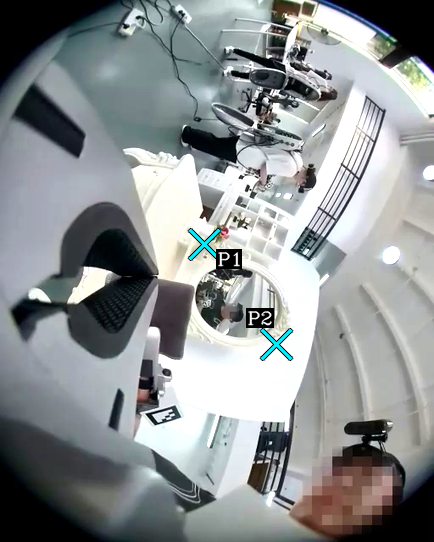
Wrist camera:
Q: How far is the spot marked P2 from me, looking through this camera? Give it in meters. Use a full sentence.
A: The distance from the camera to the spot marked P2 comes out to 1.156 m.
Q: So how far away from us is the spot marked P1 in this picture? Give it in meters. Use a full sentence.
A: The spot marked P1 lies at roughly 0.750 m from the camera.
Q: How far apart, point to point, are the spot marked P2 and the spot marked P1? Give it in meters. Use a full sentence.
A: The distance of the spot marked P2 from the spot marked P1 is about 1.205 m.
